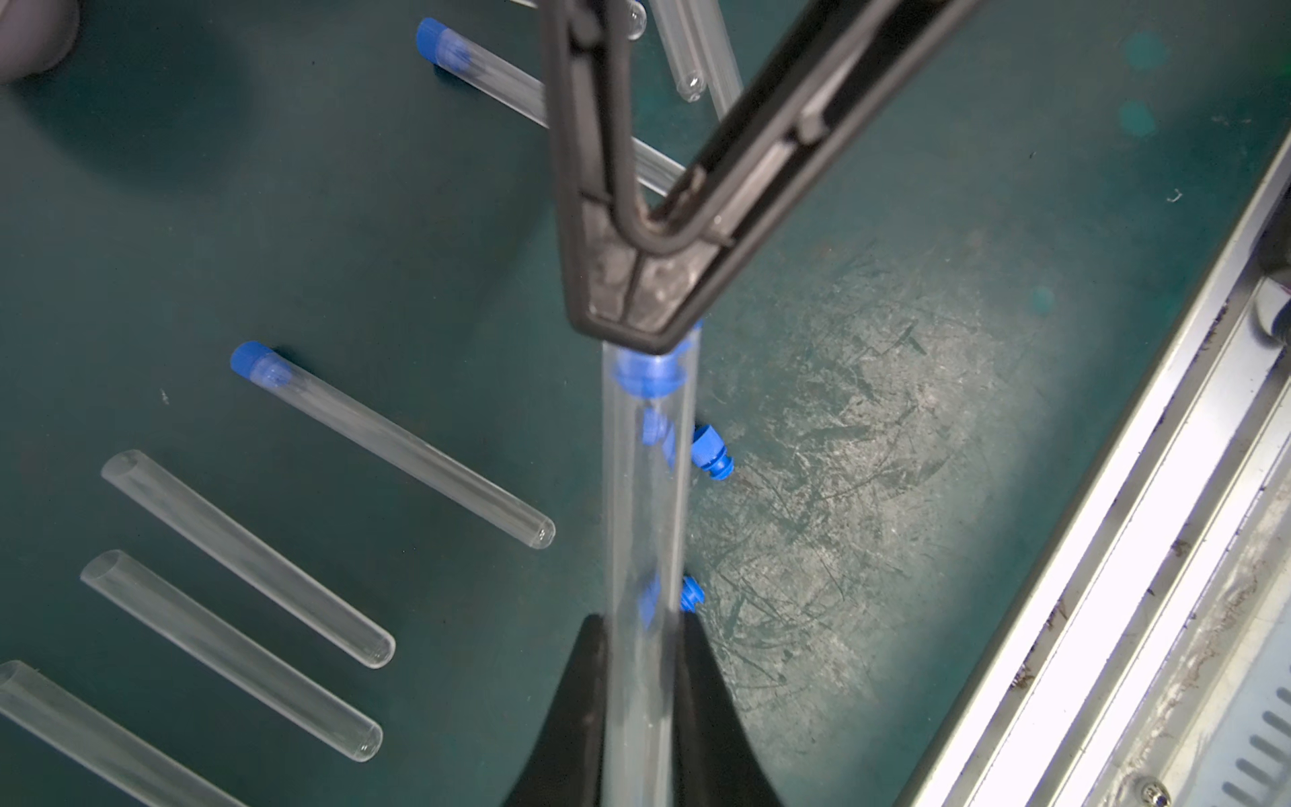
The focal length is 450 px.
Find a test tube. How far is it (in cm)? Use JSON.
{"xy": [114, 573], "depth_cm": 20.7}
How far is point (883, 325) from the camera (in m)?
0.20
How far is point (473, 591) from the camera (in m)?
0.20
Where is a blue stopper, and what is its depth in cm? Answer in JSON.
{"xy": [710, 458], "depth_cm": 18.8}
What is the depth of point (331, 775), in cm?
20.2
